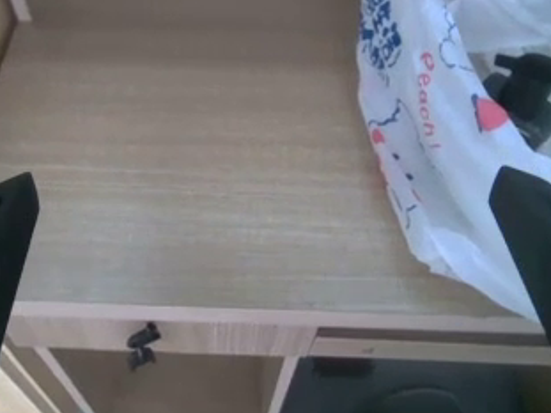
Of the spot at (392, 121) and the spot at (335, 75), the more distant from the viewpoint is the spot at (335, 75).
The nearer to the camera, of the shopping bag near (419, 153) and the spot at (100, 399), is the shopping bag near (419, 153).
The distance from the camera to the spot at (318, 341) comes out to 53.8 cm.
From the lens, the spot at (107, 279) is about 44.3 cm away.
Along the camera's viewing axis, the spot at (484, 272) is 44.1 cm out.
